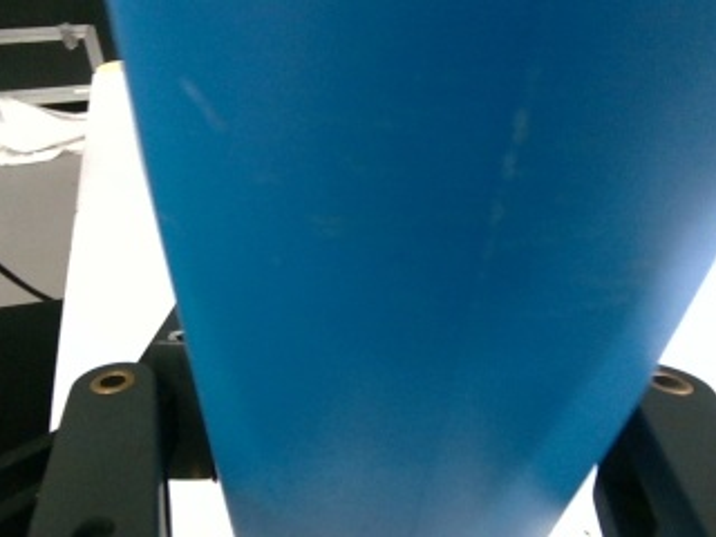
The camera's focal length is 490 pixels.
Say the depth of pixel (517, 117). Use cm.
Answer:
3.5 centimetres
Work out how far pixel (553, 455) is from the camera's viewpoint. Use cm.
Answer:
6.3 centimetres
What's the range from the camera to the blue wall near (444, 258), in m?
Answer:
0.042 metres
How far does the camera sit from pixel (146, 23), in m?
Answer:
0.035 metres
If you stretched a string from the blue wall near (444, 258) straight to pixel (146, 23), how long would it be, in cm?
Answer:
3.0 centimetres
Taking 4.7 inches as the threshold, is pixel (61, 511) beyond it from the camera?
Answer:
no
